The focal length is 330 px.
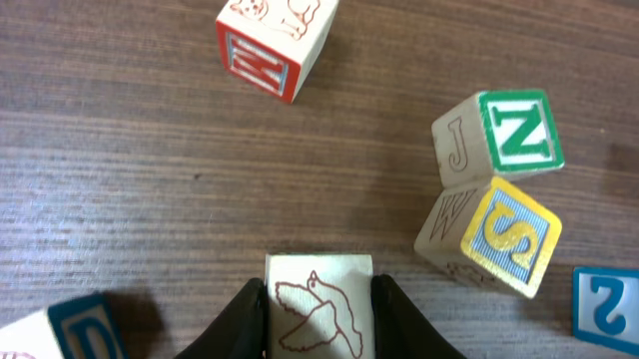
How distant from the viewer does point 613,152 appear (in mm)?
163

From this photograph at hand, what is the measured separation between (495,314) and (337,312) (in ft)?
0.271

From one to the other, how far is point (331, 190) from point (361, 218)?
16 millimetres

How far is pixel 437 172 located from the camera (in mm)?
140

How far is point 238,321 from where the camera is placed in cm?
6.8

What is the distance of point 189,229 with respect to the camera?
0.117m

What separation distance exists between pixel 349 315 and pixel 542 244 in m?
0.068

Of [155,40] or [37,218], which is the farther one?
[155,40]

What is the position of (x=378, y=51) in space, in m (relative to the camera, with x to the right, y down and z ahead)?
(0.027, -0.059, 0.148)

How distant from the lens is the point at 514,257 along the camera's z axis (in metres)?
0.102

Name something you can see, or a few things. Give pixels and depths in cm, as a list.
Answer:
- red-faced cube [269, 45]: 10.3 cm

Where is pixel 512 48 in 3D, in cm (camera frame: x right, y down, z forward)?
(9.9, -6.8, 16.6)

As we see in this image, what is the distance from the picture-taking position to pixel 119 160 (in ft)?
0.384

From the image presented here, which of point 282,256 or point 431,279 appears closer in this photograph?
point 282,256

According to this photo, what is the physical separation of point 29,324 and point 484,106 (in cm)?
14.5

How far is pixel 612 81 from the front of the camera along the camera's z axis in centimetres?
17.3

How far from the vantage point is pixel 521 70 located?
0.537 ft

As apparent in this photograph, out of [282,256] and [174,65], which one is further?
[174,65]
